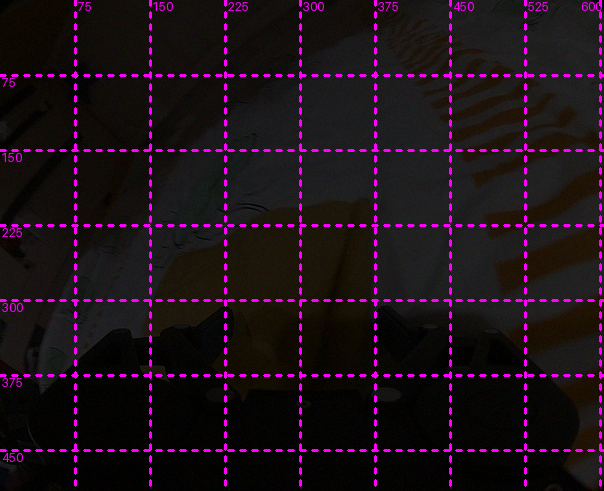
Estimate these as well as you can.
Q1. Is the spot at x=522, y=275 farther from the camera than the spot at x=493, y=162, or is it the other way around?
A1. spot at x=493, y=162

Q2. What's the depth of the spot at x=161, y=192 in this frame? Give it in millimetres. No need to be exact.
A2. 823

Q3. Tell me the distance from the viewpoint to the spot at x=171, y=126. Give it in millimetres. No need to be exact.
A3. 1164

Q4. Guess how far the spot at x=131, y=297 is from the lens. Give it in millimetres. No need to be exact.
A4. 449

